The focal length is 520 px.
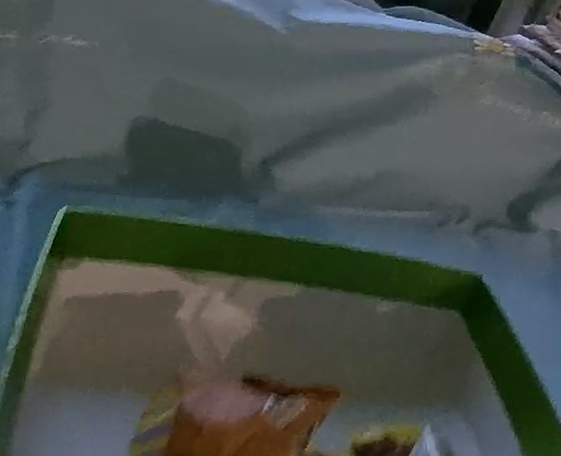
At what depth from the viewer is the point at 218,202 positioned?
0.438m

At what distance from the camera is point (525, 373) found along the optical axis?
0.263 m

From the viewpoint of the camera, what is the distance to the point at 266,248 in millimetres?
297

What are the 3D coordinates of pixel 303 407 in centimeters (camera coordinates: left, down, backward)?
(-1.0, 7.3, -20.0)

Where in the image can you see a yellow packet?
(148, 448)

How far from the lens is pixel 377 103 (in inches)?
21.10

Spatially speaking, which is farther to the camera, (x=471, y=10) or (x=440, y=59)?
(x=471, y=10)

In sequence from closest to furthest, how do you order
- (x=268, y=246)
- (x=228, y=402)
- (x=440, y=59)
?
(x=228, y=402) < (x=268, y=246) < (x=440, y=59)

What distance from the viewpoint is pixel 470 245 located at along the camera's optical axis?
50.7 cm

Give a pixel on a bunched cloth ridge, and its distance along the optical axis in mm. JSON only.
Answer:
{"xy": [130, 59], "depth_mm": 441}

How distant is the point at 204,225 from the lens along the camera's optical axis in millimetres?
284

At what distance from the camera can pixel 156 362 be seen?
0.275 meters

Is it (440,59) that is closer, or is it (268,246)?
(268,246)

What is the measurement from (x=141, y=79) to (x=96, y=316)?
0.257 metres

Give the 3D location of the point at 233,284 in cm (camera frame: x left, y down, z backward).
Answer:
(2.8, 3.3, -30.5)

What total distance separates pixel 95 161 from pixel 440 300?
1.025 ft

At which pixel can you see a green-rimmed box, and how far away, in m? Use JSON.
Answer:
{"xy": [517, 382], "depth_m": 0.269}

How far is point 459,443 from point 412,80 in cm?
39.9

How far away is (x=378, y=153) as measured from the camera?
537mm

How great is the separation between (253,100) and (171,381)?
12.01 inches
